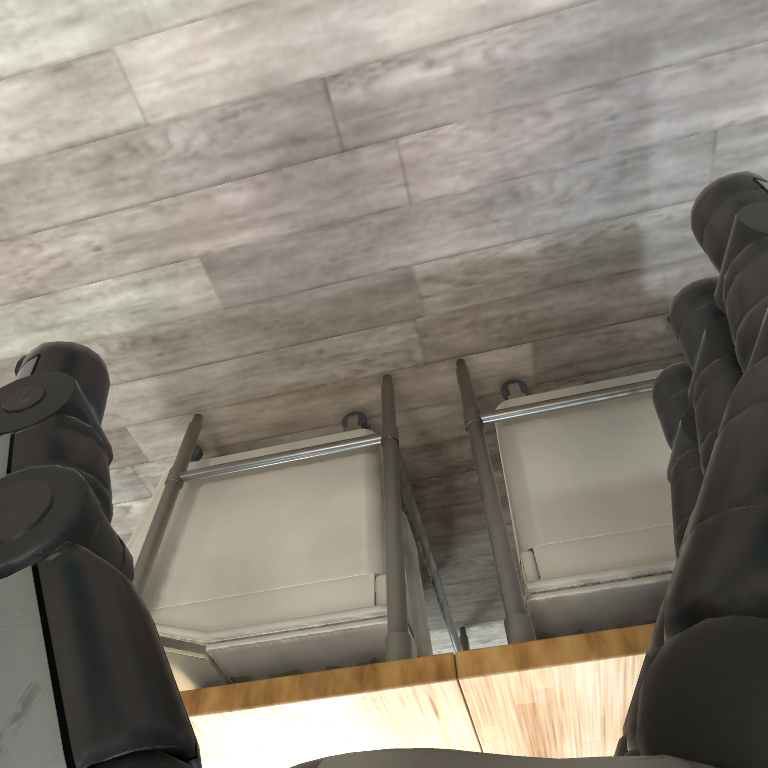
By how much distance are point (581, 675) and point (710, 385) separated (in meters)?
0.920

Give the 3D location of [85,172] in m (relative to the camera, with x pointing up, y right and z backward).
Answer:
(0.472, -0.666, -1.286)

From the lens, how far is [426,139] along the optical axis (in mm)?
1258

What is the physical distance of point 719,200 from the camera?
4.29 inches

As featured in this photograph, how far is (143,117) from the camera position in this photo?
1.220 metres

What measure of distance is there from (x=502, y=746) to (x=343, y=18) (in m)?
1.389

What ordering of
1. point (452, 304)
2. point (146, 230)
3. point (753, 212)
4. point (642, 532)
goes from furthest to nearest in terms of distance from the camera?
point (452, 304), point (146, 230), point (642, 532), point (753, 212)

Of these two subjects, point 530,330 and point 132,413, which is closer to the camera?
point 530,330

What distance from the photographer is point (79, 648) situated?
6.8 centimetres

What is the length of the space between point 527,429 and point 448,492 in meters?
0.569

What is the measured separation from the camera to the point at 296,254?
4.638 feet

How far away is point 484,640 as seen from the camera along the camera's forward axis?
2.520m

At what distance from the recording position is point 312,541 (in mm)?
1319

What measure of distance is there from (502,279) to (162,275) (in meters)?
0.856

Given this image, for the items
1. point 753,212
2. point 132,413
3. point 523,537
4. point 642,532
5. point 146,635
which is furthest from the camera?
point 132,413

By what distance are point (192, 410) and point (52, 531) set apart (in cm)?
170.3

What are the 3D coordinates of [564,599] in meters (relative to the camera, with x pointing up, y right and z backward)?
(-0.399, 0.335, -1.067)

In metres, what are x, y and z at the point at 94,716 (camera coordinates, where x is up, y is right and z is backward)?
(-0.036, -0.031, -0.062)

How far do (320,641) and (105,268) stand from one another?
3.334 feet

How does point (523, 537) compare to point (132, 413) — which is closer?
point (523, 537)

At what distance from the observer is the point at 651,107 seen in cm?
122.8

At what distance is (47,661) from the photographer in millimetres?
67

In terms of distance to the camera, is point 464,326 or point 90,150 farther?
point 464,326
